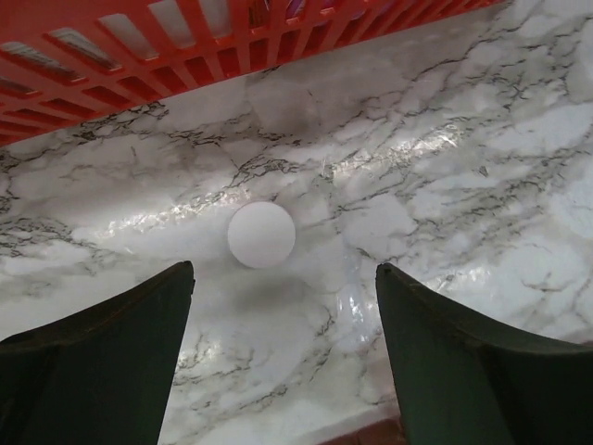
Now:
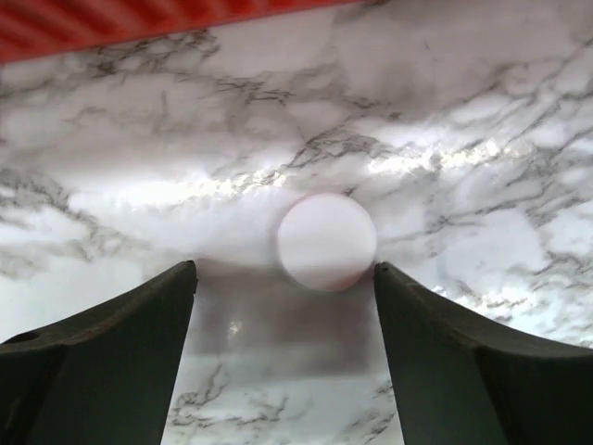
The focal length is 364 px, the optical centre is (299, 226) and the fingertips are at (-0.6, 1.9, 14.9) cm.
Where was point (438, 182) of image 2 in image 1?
[333, 183]
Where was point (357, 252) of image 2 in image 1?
[285, 238]
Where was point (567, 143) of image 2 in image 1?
[413, 145]
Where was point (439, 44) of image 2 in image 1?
[318, 91]
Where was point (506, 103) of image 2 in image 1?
[369, 124]
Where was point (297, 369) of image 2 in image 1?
[257, 328]
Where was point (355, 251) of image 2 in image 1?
[284, 238]
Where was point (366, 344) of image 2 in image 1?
[303, 302]
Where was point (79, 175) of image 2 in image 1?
[77, 214]
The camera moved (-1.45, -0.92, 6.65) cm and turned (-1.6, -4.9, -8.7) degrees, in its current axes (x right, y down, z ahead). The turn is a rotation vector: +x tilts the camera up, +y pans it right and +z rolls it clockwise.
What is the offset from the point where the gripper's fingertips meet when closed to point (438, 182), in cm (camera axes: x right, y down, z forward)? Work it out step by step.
In image 1: (333, 183)
Lens distortion: small
With the camera's turn undone = (333, 183) rotated by (1.6, 4.9, 8.7) degrees = (372, 180)
Disparity in x = 372 − 438 = -66 px
Pixels from centre = 372 − 299 = 73 px
Depth = (focal length × move right − pixels from centre × move ahead) ÷ disparity = (364 × (-1.45) − 73 × 6.65) ÷ (-66) = (-527.8 − 485.45) ÷ (-66) = -1013.25 ÷ (-66) = 15.4 cm
Right of the camera = (x − centre x) × depth ÷ focal length = (438 − 299) × 15.4 ÷ 364 = 5.9 cm
Down from the camera = (y − centre y) × depth ÷ focal length = (182 − 226) × 15.4 ÷ 364 = -1.9 cm
From the fingertips = (right, down, depth) − fingertips = (5.9, -1.9, 15.4) − (-0.6, 1.9, 14.9) = (6.5, -3.8, 0.5) cm
Would closing now pinch that exact spot? no
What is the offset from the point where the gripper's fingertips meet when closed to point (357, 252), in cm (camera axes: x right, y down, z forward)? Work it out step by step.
In image 1: (285, 238)
Lens distortion: small
With the camera's turn undone = (285, 238) rotated by (1.6, 4.9, 8.7) degrees = (315, 228)
Disparity in x = 315 − 357 = -42 px
Pixels from centre = 315 − 299 = 16 px
Depth = (focal length × move right − pixels from centre × move ahead) ÷ disparity = (364 × (-1.45) − 16 × 6.65) ÷ (-42) = (-527.8 − 106.4) ÷ (-42) = -634.2 ÷ (-42) = 15.1 cm
Right of the camera = (x − centre x) × depth ÷ focal length = (357 − 299) × 15.1 ÷ 364 = 2.4 cm
Down from the camera = (y − centre y) × depth ÷ focal length = (252 − 226) × 15.1 ÷ 364 = 1.1 cm
From the fingertips = (right, down, depth) − fingertips = (2.4, 1.1, 15.1) − (-0.6, 1.9, 14.9) = (3.0, -0.8, 0.2) cm
Would closing now pinch that exact spot? maybe
